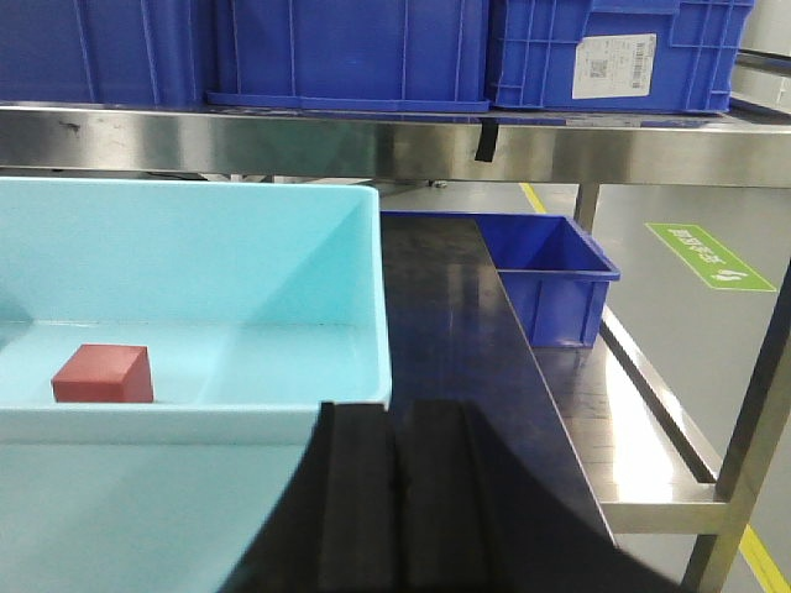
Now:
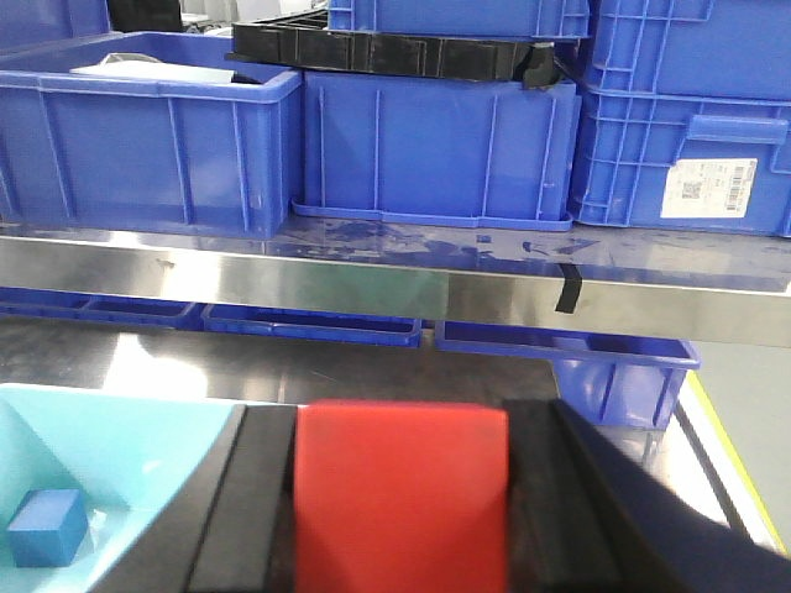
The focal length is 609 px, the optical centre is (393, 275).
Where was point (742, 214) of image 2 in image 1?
[646, 92]
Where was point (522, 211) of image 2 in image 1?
[441, 94]
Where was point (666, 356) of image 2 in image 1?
[588, 270]
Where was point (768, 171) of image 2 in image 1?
[666, 46]
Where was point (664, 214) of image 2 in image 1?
[575, 94]
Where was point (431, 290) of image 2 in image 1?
[352, 144]
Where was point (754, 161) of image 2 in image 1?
[654, 36]
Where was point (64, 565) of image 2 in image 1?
out of view
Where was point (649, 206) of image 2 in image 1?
[561, 87]
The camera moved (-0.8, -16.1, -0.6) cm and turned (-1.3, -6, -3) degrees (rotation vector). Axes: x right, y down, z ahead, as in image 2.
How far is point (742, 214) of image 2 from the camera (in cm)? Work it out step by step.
Same point in image 1: (646, 92)
Lens distortion: small
With the camera's turn undone = (646, 92) rotated by (1.3, 6, 3) degrees = (737, 83)
Parallax in y = 83 - 214 = -131 px
Pixels from centre = 83 - 275 = -192 px
Depth = (focal length * move down - pixels from centre * move ahead) / parallax = (609 * (-16.1) - (-192) * (-0.6)) / (-131) = (-9804.9 - 115.2) / (-131) = -9920.1 / (-131) = 75.7 cm
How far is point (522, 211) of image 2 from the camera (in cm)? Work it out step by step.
Same point in image 1: (441, 94)
Lens distortion: small
With the camera's turn undone = (441, 94) rotated by (1.3, 6, 3) degrees = (517, 81)
Parallax in y = 81 - 211 = -130 px
Pixels from centre = 81 - 275 = -194 px
Depth = (focal length * move down - pixels from centre * move ahead) / parallax = (609 * (-16.1) - (-194) * (-0.6)) / (-130) = (-9804.9 - 116.4) / (-130) = -9921.3 / (-130) = 76.3 cm
